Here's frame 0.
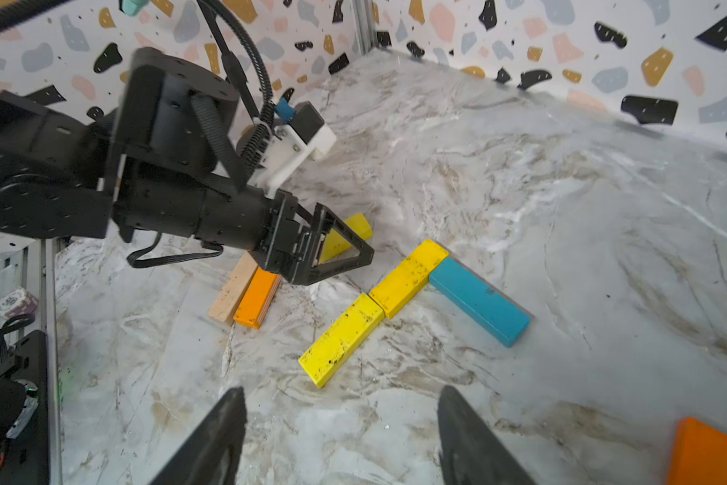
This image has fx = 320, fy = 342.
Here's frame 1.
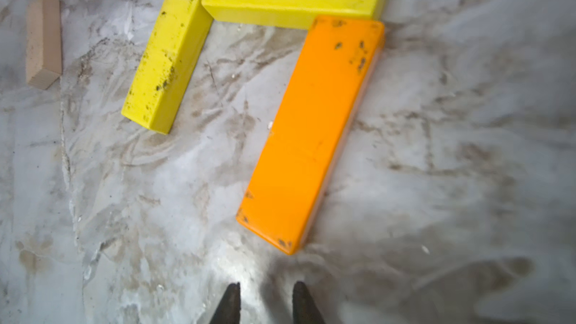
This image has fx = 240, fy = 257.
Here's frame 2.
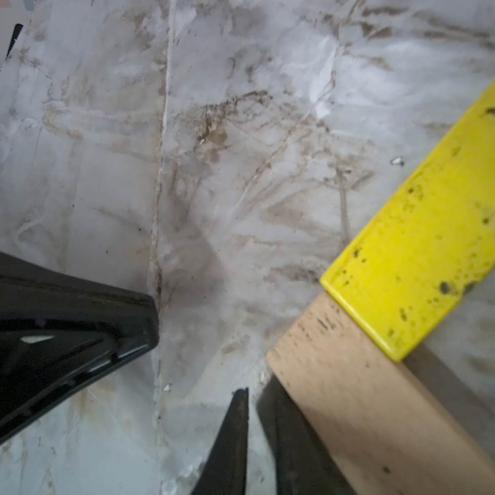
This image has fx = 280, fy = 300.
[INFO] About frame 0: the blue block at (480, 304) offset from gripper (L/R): right 13 cm
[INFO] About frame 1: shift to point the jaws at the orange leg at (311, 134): right 2 cm / up 5 cm
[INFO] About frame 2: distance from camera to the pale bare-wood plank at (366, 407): 7 cm
